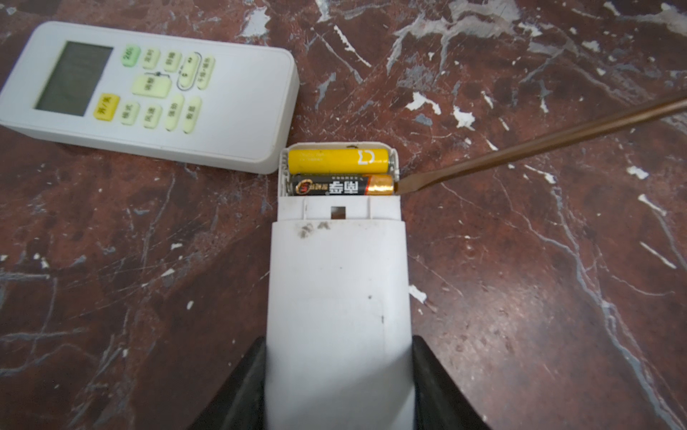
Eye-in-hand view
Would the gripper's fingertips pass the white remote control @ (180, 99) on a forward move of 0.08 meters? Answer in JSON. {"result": true}
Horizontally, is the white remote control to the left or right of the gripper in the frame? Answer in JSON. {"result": "left"}
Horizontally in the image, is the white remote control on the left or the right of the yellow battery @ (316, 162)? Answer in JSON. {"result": "left"}
